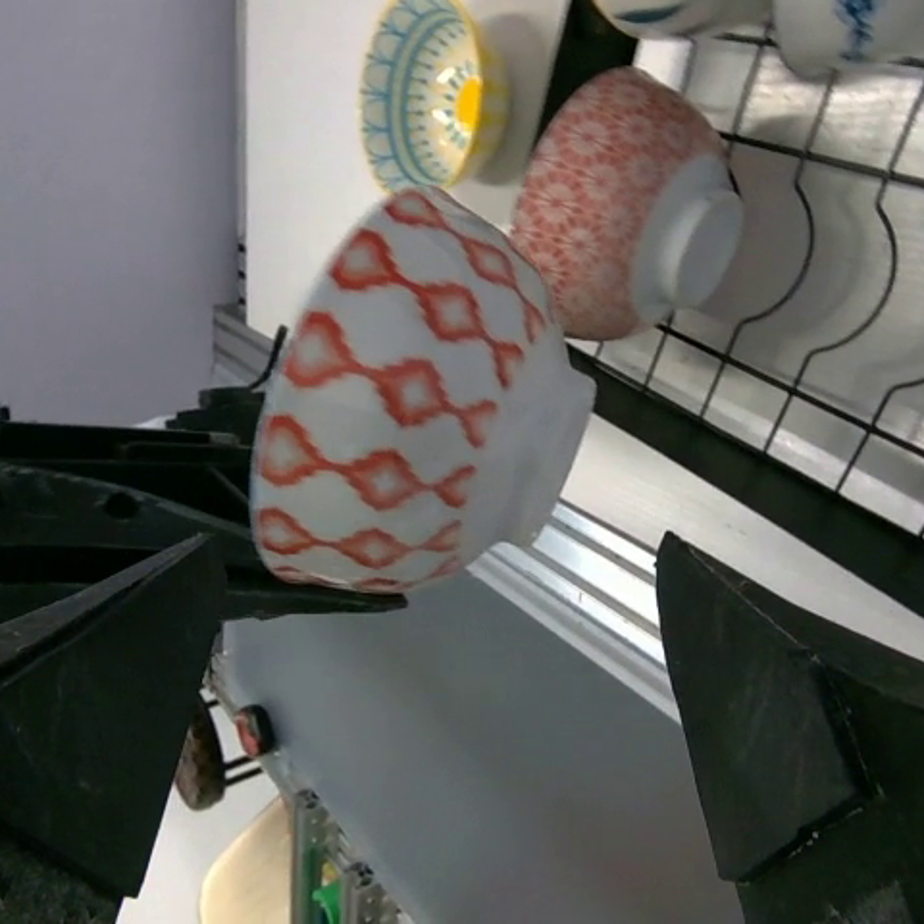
Input: The dish rack at 865,384 doesn't move. Which way, right or left, does the yellow sun-patterned bowl at 434,87 need to travel in the image to reach it?
Output: Right
Input: Does a 30 cm forward stroke of the gripper leave the fingertips short of the yellow sun-patterned bowl at 434,87?
Output: Yep
Input: From the camera's viewpoint, does the yellow sun-patterned bowl at 434,87 sit closer or farther than the dish rack at 865,384?
Output: Farther
Input: Which vertical direction in the frame gets the dish rack at 865,384 over to the yellow sun-patterned bowl at 434,87?
Output: Up
